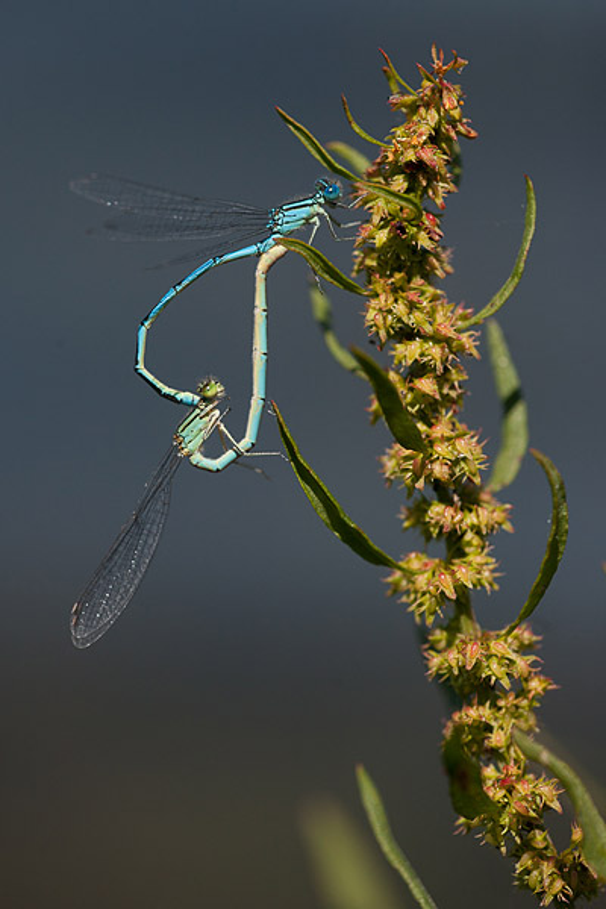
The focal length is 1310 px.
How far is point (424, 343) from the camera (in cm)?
8.3
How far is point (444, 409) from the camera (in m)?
0.084
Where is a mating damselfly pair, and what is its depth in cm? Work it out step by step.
Pixel: (211, 393)
Edges: (93, 643), (224, 202)
Span in pixels = √((224 − 93)² + (643 − 202)²) = 460 px
True span ≈ 4.4 cm
Depth = focal length × true span / span in pixels = 1310 × 4.4 / 460 = 12.5 cm
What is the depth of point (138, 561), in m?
0.126
